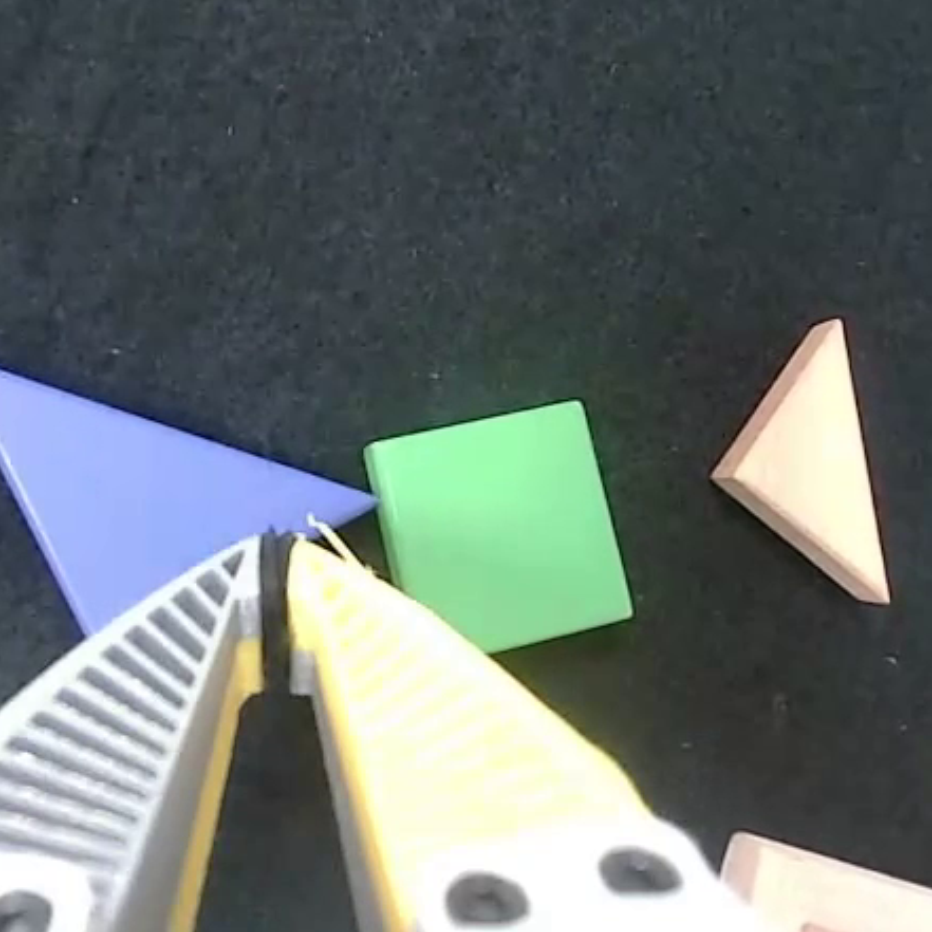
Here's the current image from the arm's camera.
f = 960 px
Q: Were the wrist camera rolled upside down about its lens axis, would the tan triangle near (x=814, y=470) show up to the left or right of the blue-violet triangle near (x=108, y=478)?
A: left
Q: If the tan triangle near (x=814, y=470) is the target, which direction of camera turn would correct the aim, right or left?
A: right
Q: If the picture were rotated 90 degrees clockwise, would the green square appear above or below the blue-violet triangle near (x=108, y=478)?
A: below
